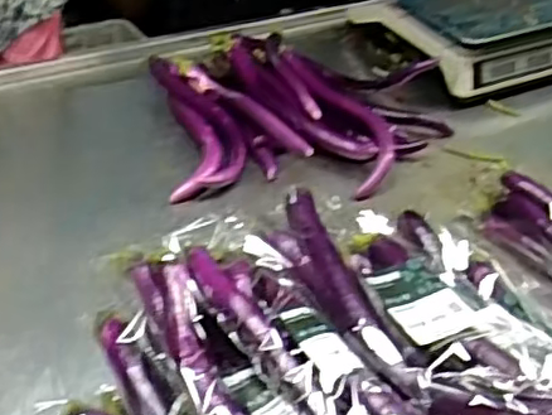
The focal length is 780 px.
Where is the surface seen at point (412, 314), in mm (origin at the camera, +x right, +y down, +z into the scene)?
(102, 80, 580)

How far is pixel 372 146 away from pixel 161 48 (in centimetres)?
43.2

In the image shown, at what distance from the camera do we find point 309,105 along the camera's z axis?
1.058m

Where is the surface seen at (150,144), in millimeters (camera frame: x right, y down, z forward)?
(-179, -90, 1117)

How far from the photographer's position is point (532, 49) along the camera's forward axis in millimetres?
1196

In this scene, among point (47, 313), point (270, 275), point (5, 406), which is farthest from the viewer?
point (47, 313)

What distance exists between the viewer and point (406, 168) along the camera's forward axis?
3.443ft

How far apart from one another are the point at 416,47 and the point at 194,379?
87.4 centimetres

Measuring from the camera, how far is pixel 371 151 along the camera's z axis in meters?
1.010

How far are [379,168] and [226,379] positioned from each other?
49.9cm

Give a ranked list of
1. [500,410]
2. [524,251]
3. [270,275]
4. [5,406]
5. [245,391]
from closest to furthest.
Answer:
[500,410]
[245,391]
[270,275]
[5,406]
[524,251]

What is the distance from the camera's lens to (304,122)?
1044mm

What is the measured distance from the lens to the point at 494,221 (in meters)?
0.923

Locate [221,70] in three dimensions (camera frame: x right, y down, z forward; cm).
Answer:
(-8.5, -21.4, 121.9)

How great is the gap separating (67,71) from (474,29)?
63.8 centimetres

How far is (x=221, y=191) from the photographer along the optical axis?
3.238 feet

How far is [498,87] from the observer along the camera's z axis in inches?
47.37

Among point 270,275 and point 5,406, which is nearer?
point 270,275

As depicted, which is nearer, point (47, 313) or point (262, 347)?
point (262, 347)

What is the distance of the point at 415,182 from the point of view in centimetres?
102.1

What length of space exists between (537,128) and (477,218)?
29.4 cm

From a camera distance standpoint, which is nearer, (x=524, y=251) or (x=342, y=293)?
(x=342, y=293)

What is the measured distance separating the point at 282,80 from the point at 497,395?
70.3 centimetres
